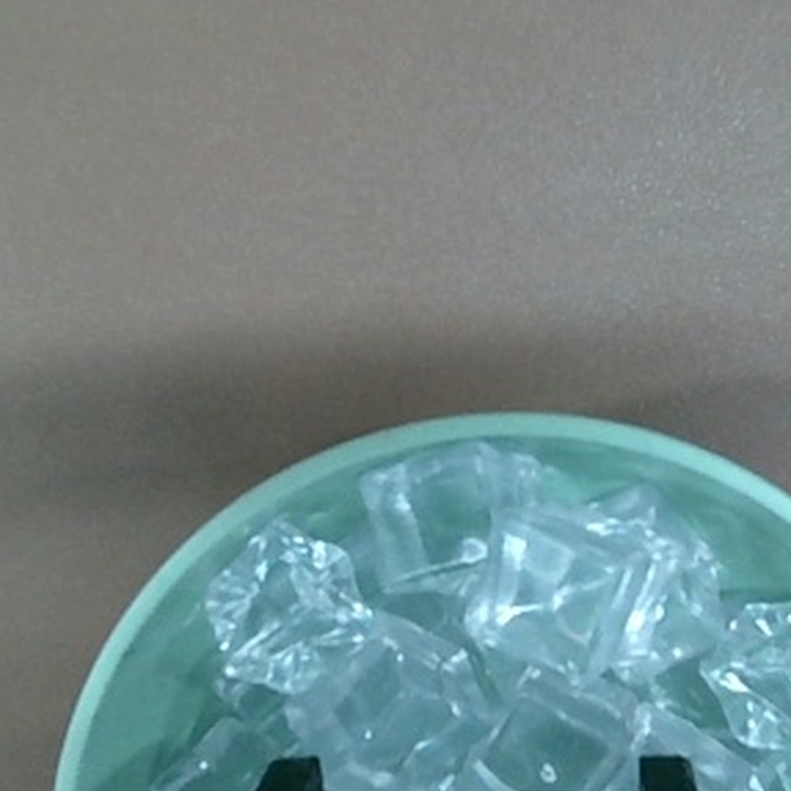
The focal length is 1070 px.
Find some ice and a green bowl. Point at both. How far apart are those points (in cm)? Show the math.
Ice: pixel (436, 502), depth ≈ 16.5 cm
Green bowl: pixel (147, 693), depth ≈ 16.1 cm
Offset in the image plane ≈ 5.2 cm
Depth offset = 16.5 − 16.1 = 0.4 cm
Straight-line distance = √(offset in the image plane² + depth offset²) = √(5.2² + 0.4²) = 5.2 cm
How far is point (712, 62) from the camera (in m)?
0.19
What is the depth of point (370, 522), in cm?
16.5
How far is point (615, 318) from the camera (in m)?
0.20
